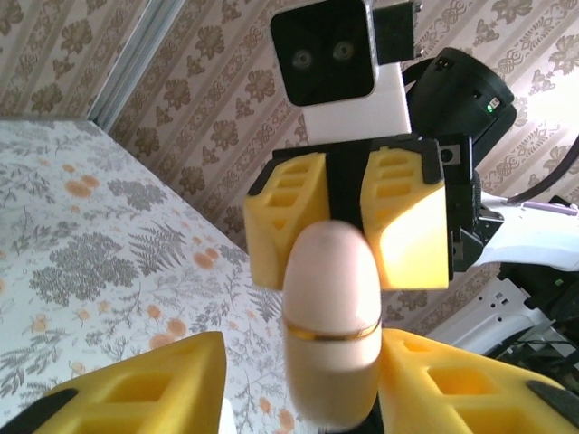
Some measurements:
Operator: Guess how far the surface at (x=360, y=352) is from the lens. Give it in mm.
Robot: 76 mm or so.
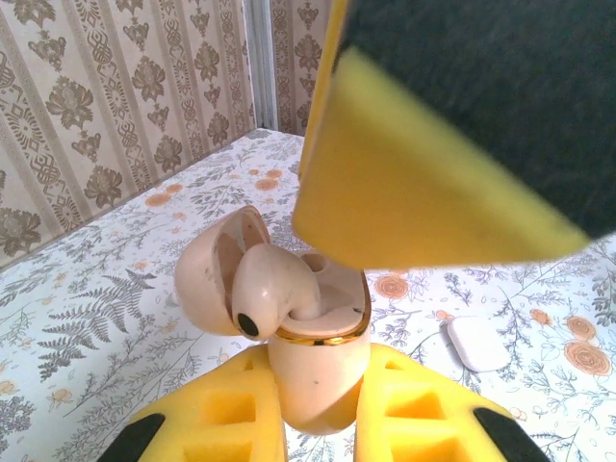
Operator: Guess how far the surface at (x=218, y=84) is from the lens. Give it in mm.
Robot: 775 mm or so.
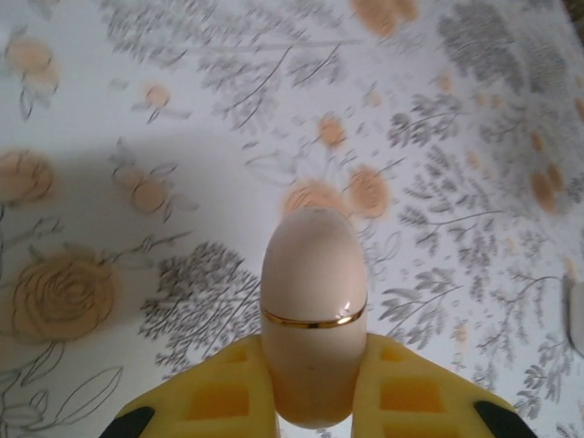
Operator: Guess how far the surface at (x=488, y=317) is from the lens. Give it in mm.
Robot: 241 mm or so.
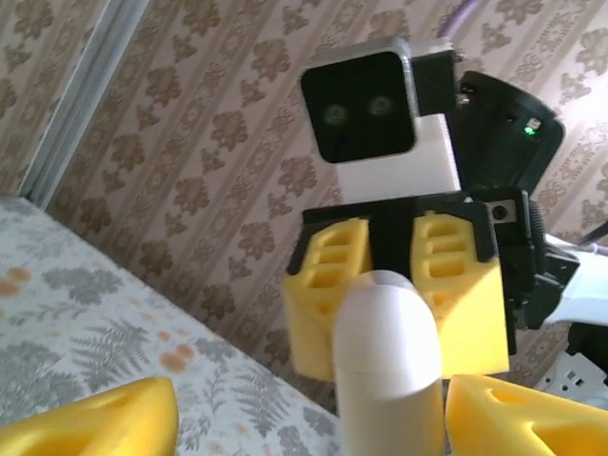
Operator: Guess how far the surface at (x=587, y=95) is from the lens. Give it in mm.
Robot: 691 mm or so.
